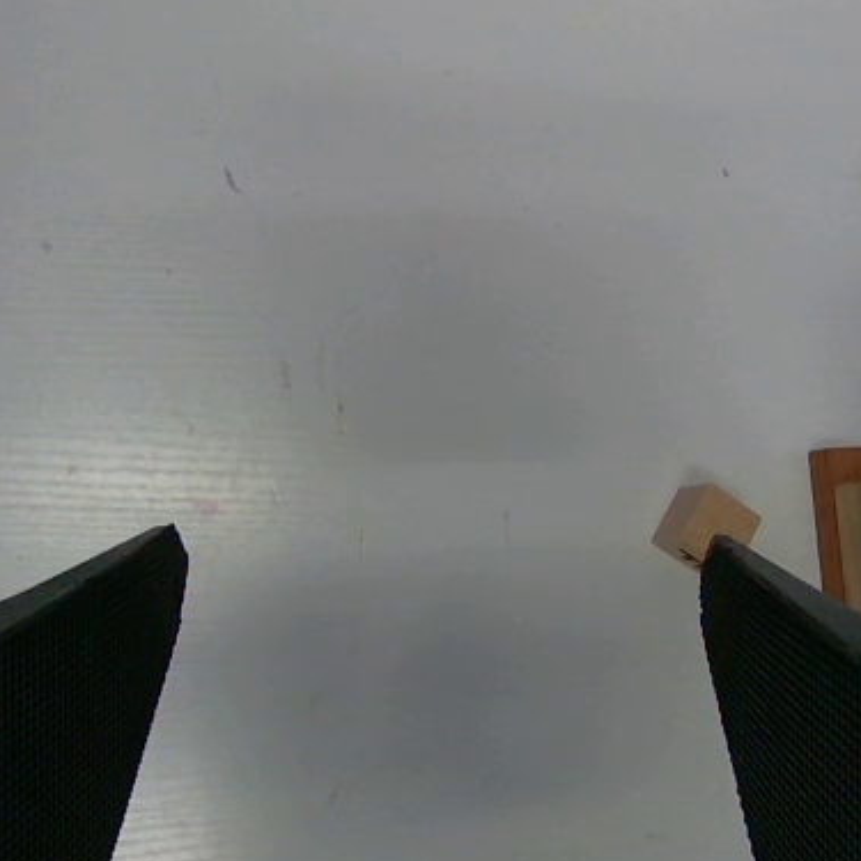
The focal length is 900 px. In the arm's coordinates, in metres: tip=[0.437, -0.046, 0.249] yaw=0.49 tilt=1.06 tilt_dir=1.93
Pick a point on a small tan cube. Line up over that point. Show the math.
Small tan cube: at (701, 513)
Spot straight below the gripper: (329, 572)
Offset right in the picture ≈ 0.157 m
Offset up in the picture ≈ 0.029 m
Picture right, in the arm's axes = (cos(yaw), sin(yaw)) = (cos(0.49), sin(0.49)) = (0.882, 0.471)
Picture up, in the arm's axes = (-sin(yaw), cos(yaw)) = (-0.471, 0.882)
Move = offset right * picture right + offset up * picture up = 0.157 * (0.882, 0.471) + 0.029 * (-0.471, 0.882) = (0.125, 0.100) m
New position = tip + move = (0.437, -0.046) + (0.125, 0.100) = (0.562, 0.054) m
Distance to move = sqrt(0.125^2 + 0.100^2) = 0.160 m
Lined up to begin with (within 0.02 m)? 0.160 >= 0.02, so no
